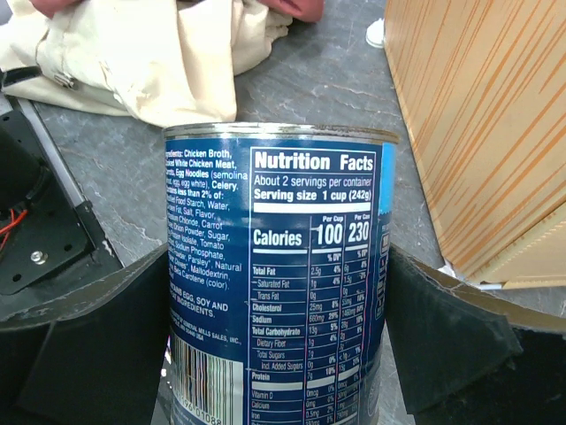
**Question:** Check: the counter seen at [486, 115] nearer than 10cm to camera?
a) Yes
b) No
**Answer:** b)

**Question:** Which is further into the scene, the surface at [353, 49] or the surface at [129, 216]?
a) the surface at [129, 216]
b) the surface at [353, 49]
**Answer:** b)

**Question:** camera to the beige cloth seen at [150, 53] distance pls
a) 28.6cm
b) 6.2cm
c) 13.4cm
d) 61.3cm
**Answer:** a)

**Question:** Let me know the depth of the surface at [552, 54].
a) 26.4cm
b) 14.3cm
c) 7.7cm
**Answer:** b)

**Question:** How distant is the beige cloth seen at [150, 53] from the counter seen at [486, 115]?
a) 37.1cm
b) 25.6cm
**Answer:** b)

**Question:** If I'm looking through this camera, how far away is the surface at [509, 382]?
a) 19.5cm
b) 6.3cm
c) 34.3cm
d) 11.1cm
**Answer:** b)

